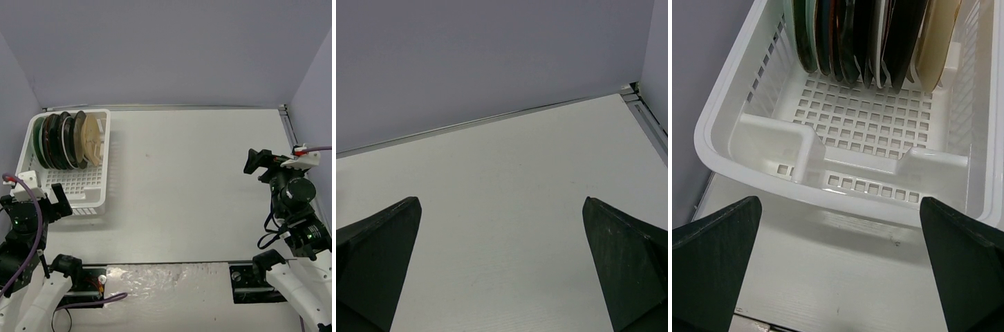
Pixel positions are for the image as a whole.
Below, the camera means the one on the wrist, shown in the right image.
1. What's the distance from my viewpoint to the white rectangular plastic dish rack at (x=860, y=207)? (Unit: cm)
About 25 centimeters.
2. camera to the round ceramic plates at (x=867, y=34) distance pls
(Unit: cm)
About 31 centimeters.
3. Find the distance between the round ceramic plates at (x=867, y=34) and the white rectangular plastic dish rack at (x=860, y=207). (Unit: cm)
About 20 centimeters.
